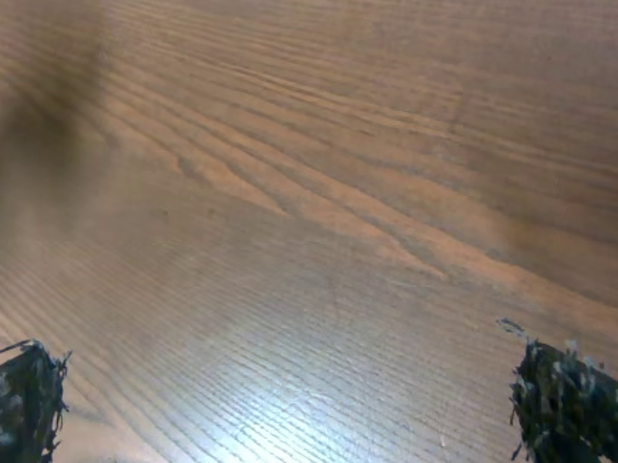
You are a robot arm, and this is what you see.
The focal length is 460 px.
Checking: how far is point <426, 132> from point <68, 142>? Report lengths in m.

Somewhere around 0.299m.

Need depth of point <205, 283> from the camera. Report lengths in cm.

Somewhere near 31.3cm.

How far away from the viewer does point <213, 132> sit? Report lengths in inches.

It's about 13.3in away.

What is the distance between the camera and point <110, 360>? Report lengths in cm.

Around 32.4cm.

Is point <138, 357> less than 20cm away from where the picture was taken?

No

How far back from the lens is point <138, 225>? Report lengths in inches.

The camera is 13.5in from point <138, 225>.

